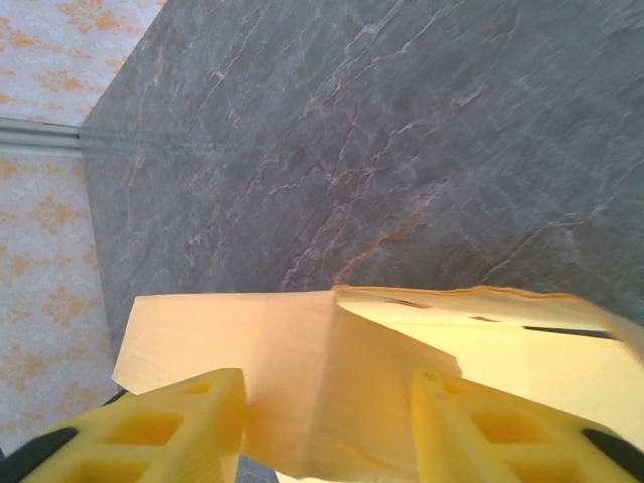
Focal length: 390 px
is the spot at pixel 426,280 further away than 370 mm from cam nope
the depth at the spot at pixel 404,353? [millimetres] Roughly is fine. 99 mm
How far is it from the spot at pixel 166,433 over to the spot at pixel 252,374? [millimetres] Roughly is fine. 31 mm
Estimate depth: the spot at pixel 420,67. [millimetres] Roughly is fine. 184 mm
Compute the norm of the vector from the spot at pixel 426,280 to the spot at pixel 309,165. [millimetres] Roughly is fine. 101 mm
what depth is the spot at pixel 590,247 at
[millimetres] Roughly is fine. 143 mm
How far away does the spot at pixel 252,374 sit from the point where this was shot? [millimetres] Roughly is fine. 102 mm
